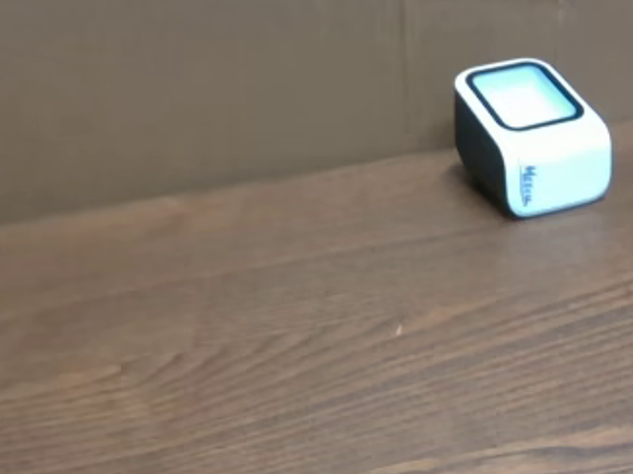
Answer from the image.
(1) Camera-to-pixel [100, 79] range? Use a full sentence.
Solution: Relative to the camera, pixel [100, 79] sits at a depth of 58.1 cm.
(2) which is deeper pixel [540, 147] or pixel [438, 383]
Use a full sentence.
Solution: In terms of distance to the camera, between pixel [540, 147] and pixel [438, 383] the larger belongs to pixel [540, 147].
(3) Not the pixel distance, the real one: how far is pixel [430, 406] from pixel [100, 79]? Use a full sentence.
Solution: The actual distance between pixel [430, 406] and pixel [100, 79] is close to 42.6 cm.
